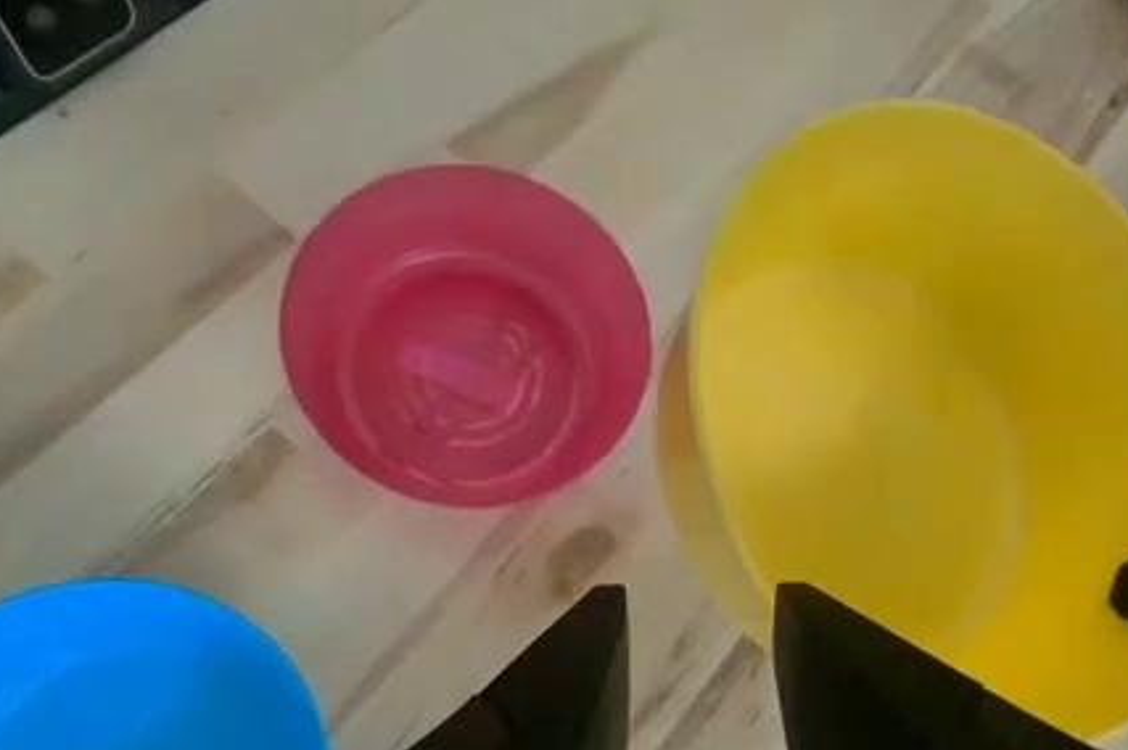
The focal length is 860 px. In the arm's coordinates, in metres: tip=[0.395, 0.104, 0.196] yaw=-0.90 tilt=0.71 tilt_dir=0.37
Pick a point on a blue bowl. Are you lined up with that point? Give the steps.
Blue bowl: at (101, 695)
Going straight down, the gripper lands at: (518, 701)
Error right in the image ~ -0.129 m
Error up in the image ~ -0.001 m
Image right, in the arm's axes = (cos(yaw), sin(yaw)) = (cos(-0.90), sin(-0.90)) = (0.622, -0.783)
Image up, in the arm's axes = (-sin(yaw), cos(yaw)) = (0.783, 0.622)
Move = error right * image right + error up * image up = -0.129 * (0.622, -0.783) + (-0.001) * (0.783, 0.622) = (-0.081, 0.100) m
New position = tip + move = (0.395, 0.104) + (-0.081, 0.100) = (0.314, 0.204) m
Distance to move = sqrt((-0.081)**2 + 0.100**2) = 0.129 m
Lined up (within 0.02 m)? 0.129 >= 0.02, so no
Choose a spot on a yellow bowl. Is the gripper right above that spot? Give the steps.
Yellow bowl: at (947, 437)
Going straight down, the gripper lands at: (518, 701)
Error right in the image ~ 0.074 m
Error up in the image ~ 0.052 m
Image right, in the arm's axes = (cos(yaw), sin(yaw)) = (cos(-0.90), sin(-0.90)) = (0.622, -0.783)
Image up, in the arm's axes = (-sin(yaw), cos(yaw)) = (0.783, 0.622)
Move = error right * image right + error up * image up = 0.074 * (0.622, -0.783) + 0.052 * (0.783, 0.622) = (0.087, -0.026) m
New position = tip + move = (0.395, 0.104) + (0.087, -0.026) = (0.482, 0.078) m
Distance to move = sqrt(0.087**2 + (-0.026)**2) = 0.091 m
Lined up (within 0.02 m)? 0.091 >= 0.02, so no
